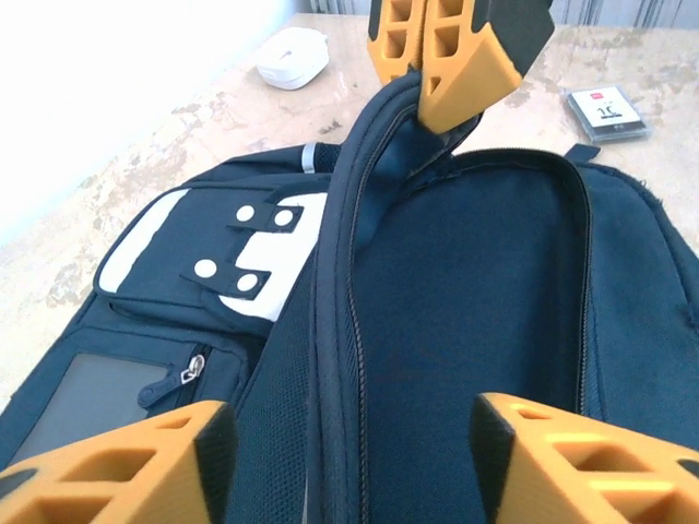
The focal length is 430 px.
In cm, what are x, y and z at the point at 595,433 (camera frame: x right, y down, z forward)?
(4.2, 2.9, 7.0)

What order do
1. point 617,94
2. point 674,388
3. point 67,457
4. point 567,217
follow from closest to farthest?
1. point 67,457
2. point 674,388
3. point 567,217
4. point 617,94

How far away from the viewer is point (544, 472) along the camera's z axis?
61 mm

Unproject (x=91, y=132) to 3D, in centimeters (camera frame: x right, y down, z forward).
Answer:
(-35.8, -17.9, 59.5)

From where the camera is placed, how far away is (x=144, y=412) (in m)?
0.25

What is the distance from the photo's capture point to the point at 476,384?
17.6 cm

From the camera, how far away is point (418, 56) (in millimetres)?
160

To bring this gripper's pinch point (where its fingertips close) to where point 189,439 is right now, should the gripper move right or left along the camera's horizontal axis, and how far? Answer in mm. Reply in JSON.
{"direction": "left", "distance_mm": 27}

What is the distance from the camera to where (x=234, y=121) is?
1.909 feet

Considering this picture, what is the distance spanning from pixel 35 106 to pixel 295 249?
0.47 meters

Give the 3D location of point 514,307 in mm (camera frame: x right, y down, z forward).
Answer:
(75, 21, 189)

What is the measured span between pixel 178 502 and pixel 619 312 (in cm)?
16.9

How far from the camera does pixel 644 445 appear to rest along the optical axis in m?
0.07

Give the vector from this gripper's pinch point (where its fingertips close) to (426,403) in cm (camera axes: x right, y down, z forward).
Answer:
(3.3, 2.6, 8.4)

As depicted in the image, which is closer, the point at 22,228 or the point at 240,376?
the point at 240,376

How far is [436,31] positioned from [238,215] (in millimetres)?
212

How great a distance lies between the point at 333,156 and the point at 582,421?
12.78 inches

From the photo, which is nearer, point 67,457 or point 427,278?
point 67,457

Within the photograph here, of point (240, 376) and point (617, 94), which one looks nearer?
point (240, 376)

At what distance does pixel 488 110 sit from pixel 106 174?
1.598 ft

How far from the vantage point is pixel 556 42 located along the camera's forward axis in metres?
0.57

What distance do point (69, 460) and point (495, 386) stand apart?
15.1 centimetres

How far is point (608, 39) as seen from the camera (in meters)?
0.55

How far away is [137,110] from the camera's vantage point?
0.64 metres

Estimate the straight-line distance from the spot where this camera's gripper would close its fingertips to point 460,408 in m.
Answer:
0.10

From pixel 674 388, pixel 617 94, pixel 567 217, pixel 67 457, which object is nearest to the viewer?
pixel 67 457

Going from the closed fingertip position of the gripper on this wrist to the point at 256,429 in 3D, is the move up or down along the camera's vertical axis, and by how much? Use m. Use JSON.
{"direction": "down", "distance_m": 0.044}
